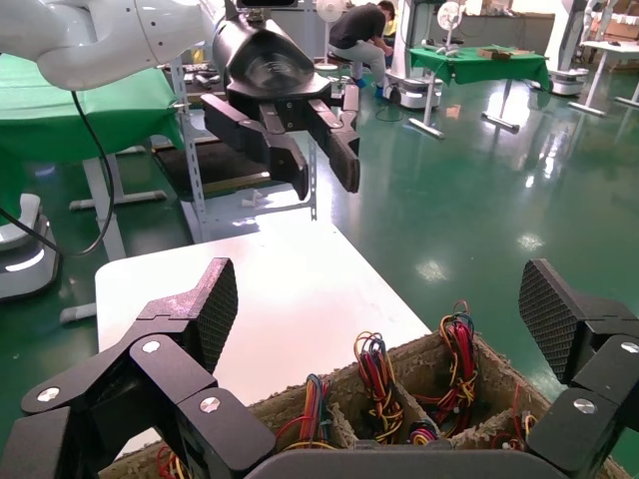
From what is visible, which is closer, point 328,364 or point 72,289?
point 328,364

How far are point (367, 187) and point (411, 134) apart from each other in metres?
1.15

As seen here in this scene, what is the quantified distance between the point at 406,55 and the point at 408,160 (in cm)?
146.0

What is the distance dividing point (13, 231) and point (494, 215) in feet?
8.23

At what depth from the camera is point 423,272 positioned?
222.0 centimetres

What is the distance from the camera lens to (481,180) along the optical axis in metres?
3.12

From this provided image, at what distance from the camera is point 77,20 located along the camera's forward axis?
1.700ft

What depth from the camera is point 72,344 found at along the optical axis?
5.747ft

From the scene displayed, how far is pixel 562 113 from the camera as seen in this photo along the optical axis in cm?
446.3

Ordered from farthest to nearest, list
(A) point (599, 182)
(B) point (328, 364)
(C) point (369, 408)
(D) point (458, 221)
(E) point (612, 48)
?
(E) point (612, 48) → (A) point (599, 182) → (D) point (458, 221) → (B) point (328, 364) → (C) point (369, 408)

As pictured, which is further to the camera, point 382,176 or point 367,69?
point 367,69

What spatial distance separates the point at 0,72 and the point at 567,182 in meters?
3.35

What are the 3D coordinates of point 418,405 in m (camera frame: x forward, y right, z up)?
(0.411, 0.096, -0.160)

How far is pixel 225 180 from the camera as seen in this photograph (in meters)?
1.99

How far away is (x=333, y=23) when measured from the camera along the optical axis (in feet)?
15.61

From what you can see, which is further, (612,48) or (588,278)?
(612,48)

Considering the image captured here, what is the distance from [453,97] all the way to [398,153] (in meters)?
1.90

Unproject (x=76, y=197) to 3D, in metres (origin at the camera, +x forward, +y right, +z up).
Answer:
(2.782, -1.489, 0.261)

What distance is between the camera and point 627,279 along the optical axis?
2164 mm

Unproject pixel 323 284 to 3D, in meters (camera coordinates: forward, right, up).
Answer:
(0.985, 0.012, -0.103)

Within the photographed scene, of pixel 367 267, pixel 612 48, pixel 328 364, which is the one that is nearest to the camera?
pixel 328 364

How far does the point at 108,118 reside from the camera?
1387 mm

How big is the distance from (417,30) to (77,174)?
3259 mm
